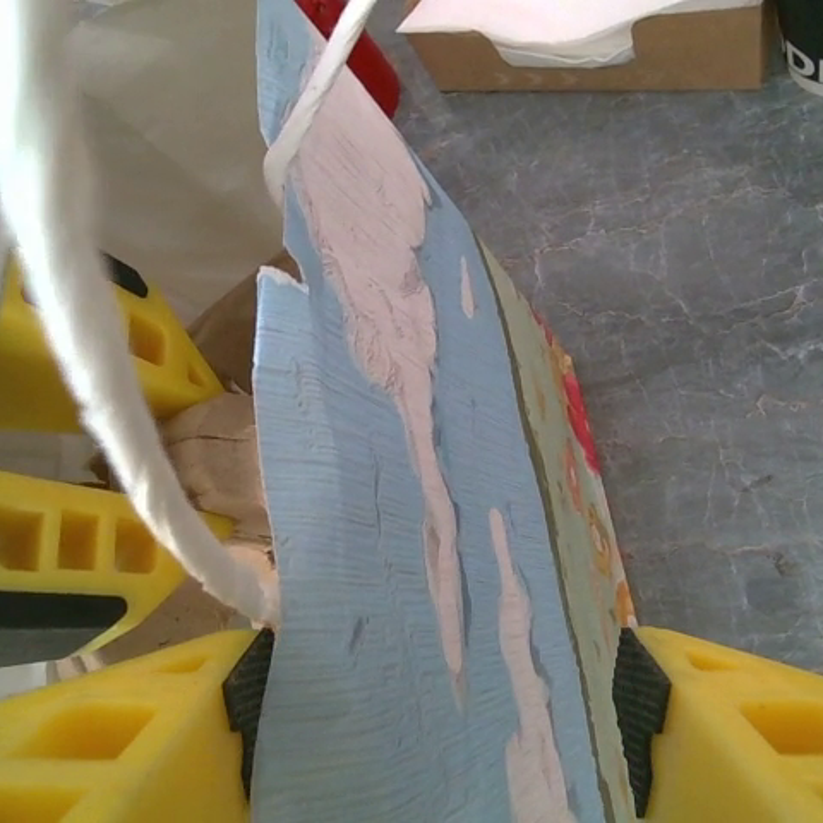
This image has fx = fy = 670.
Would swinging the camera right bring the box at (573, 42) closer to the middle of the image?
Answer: yes
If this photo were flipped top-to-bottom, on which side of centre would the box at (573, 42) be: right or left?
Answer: right
